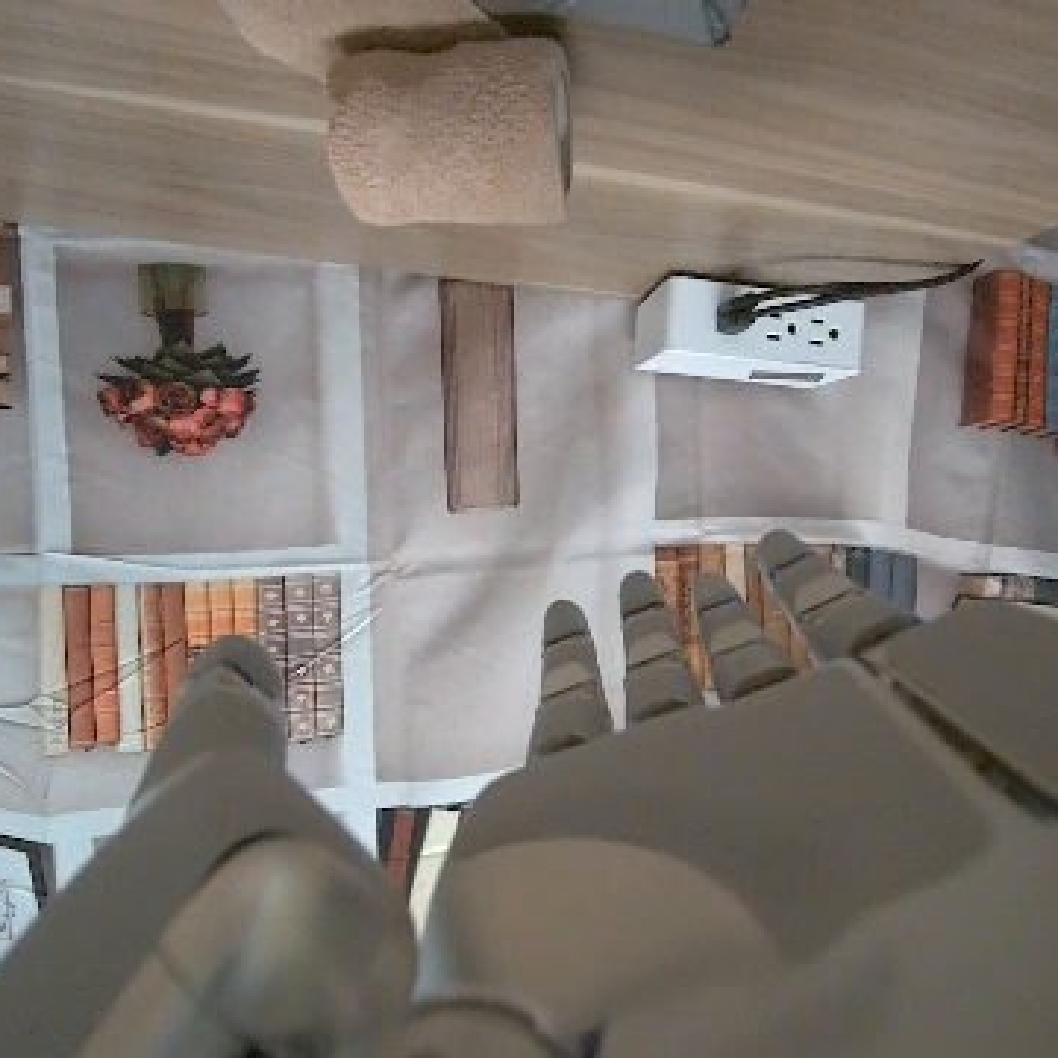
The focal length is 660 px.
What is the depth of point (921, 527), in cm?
50.0
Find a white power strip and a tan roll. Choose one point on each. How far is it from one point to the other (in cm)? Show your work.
White power strip: pixel (794, 351), depth ≈ 42.9 cm
Tan roll: pixel (448, 121), depth ≈ 20.4 cm
Difference across the image ≈ 19.0 cm
Depth difference = 42.9 - 20.4 = 22.5 cm
Straight-line distance = √(difference across the image² + depth difference²) = √(19.0² + 22.5²) = 29.4 cm
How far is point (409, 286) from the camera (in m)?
0.453
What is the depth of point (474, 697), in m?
0.470
